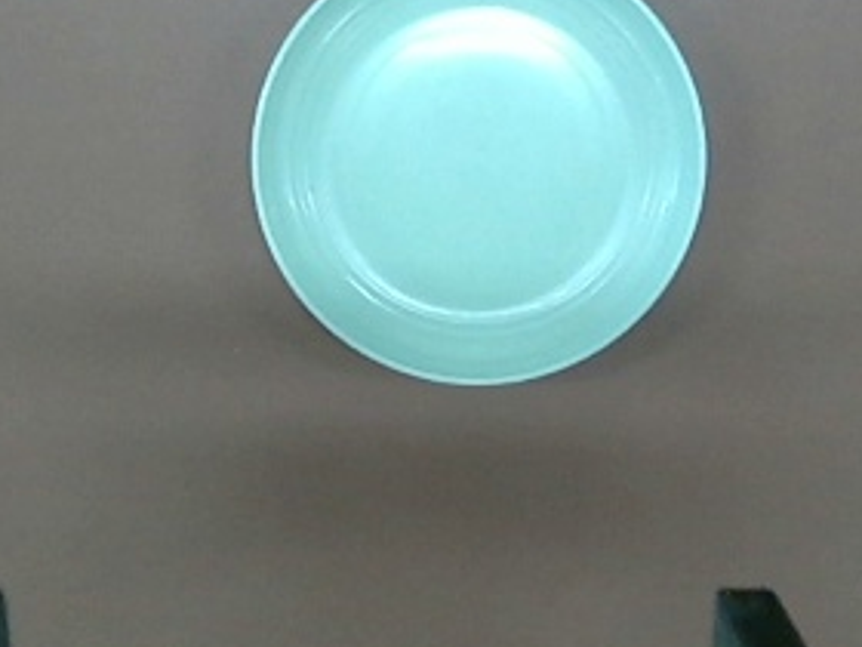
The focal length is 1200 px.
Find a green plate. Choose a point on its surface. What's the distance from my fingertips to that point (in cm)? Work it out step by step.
Where the fingertips would meet: at (365, 615), depth: about 16.4 cm
Green plate: at (481, 121), depth: about 53.9 cm
Forward = object depth - fingertip depth = 53.9 - 16.4 = 37.5 cm
Right of the fingertips: about 2.9 cm
Down from the fingertips: about -8.1 cm
Straight-line distance = sqrt(forward^2 + right^2 + down^2) = sqrt(37.5^2 + 2.9^2 + (-8.1)^2) = 38.5 cm
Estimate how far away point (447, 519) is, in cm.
55.9
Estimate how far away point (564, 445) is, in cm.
55.6
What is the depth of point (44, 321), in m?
0.555
